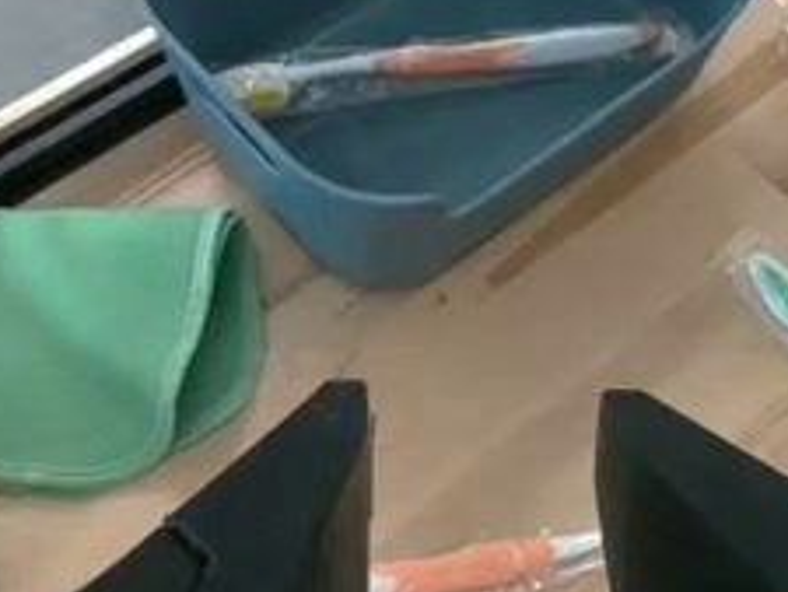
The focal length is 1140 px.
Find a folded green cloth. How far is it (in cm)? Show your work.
Pixel: (82, 334)
Opposite edges: (82, 208), (82, 492)
Apparent size = 492 − 208 = 284 px
Physical size ≈ 9.8 cm
Distance = focal length × physical size / apparent size = 1140 × 9.8 / 284 = 39.3 cm
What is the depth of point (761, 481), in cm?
8.2
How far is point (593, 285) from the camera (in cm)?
40.0
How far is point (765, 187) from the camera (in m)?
0.42
